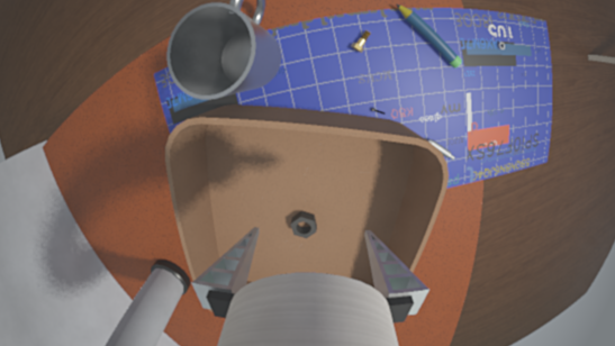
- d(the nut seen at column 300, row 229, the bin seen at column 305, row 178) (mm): 76
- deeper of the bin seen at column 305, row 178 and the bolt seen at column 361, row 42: bin
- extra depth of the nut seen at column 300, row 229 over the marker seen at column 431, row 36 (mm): 112
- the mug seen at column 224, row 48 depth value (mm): 244
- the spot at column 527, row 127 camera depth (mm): 254
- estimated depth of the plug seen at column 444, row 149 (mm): 271
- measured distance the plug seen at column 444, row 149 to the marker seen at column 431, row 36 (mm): 142
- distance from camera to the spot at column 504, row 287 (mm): 1550
